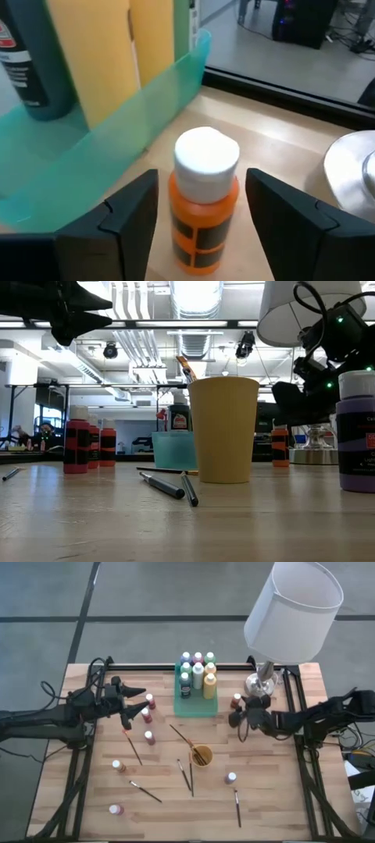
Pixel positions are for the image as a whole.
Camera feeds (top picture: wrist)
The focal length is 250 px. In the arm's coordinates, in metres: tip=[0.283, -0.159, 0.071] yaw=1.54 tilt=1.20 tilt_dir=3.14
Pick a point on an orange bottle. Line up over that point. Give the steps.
Orange bottle: at (203, 204)
Going straight down, the gripper lands at: (208, 180)
Gap right in the image ~ -0.003 m
Gap up in the image ~ -0.006 m
Image right, in the arm's axes = (cos(yaw), sin(yaw)) = (cos(1.54), sin(1.54)) = (0.031, 1.000)
Image up, in the arm's axes = (-sin(yaw), cos(yaw)) = (-1.000, 0.031)
Move = gap right * image right + gap up * image up = -0.003 * (0.031, 1.000) + (-0.006) * (-1.000, 0.031) = (0.006, -0.003) m
New position = tip + move = (0.283, -0.159) + (0.006, -0.003) = (0.289, -0.162) m
Distance to move = sqrt(0.006**2 + (-0.003)**2) = 0.007 m
Lined up before the move (within 0.02 m)? 0.007 < 0.02, so yes
